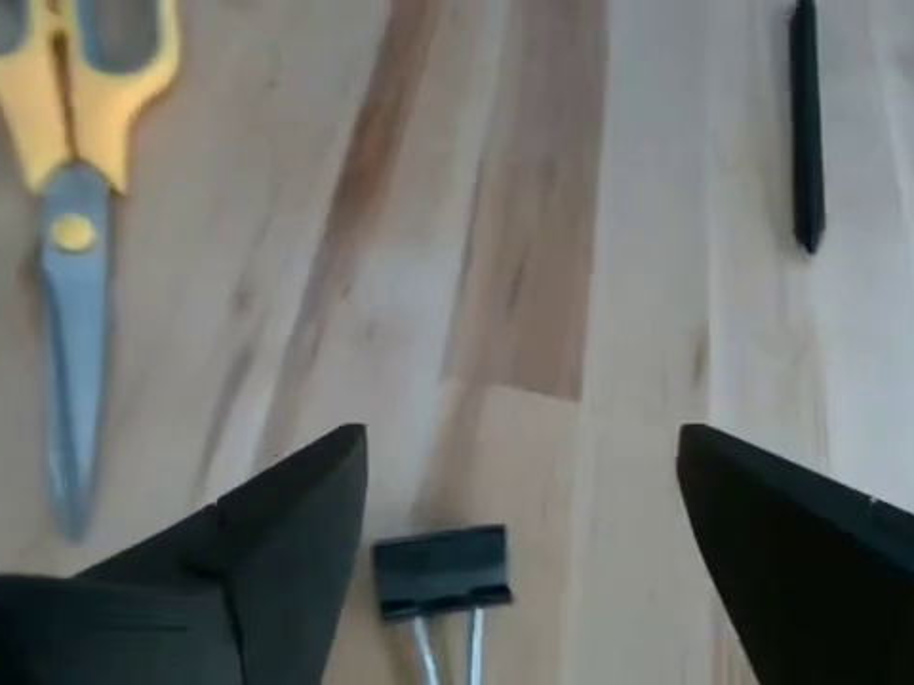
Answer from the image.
> Using only one horizontal arrow key, which one, left or right, walks a crosshair from the black pen at pixel (806, 69) onto the yellow-handled scissors at pixel (73, 139)?
Left
> Compared with the yellow-handled scissors at pixel (73, 139), does the black pen at pixel (806, 69) need the focus ring turned more toward infinity?
Yes
> Would a leftward sideways sweep of the gripper, in the camera's view, be the direction that could clip the black pen at pixel (806, 69)?
No
